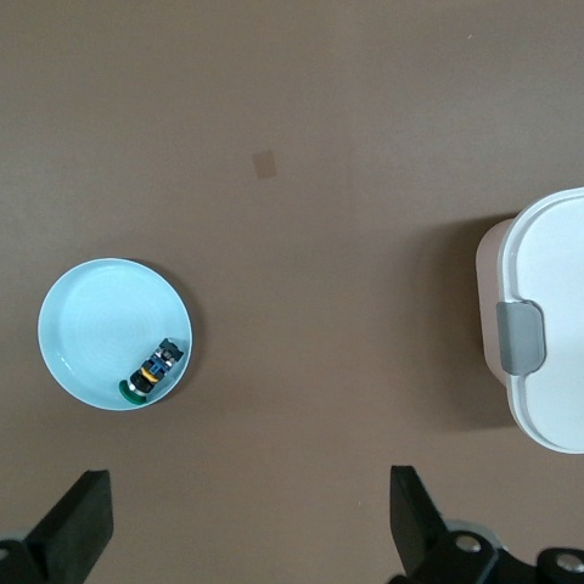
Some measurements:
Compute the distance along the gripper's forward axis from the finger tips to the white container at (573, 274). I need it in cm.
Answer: 24.0
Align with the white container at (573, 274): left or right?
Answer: right
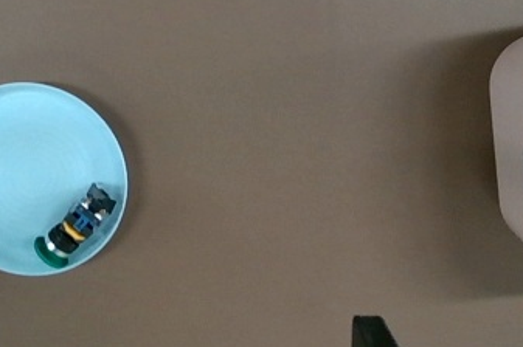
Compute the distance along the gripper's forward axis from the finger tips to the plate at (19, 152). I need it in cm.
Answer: 40.2
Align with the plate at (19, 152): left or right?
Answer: left
